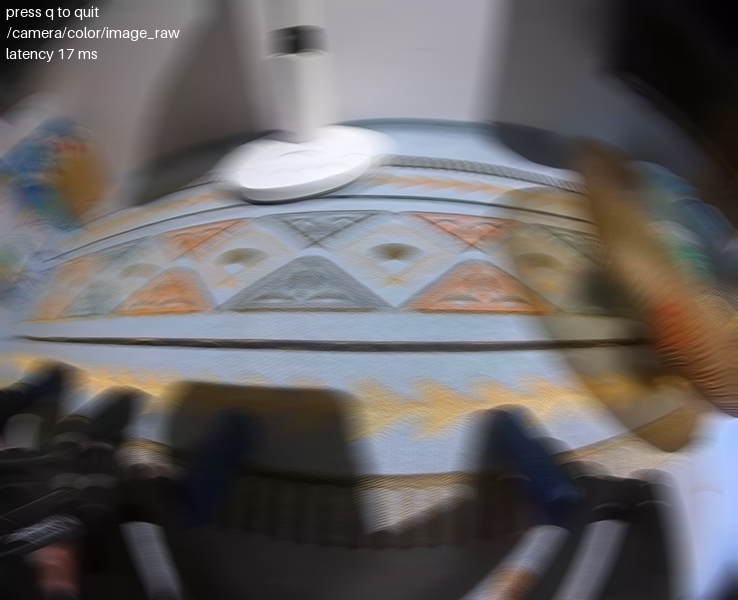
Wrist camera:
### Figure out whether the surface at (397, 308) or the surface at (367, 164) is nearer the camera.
surface at (397, 308)

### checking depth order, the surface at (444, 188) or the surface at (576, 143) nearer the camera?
surface at (576, 143)

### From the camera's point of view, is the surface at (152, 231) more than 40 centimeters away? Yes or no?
no

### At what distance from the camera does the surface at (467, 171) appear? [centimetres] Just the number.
23.4

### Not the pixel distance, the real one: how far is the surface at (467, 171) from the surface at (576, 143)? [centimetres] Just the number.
12.4

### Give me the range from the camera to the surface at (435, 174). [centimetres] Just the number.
22.7

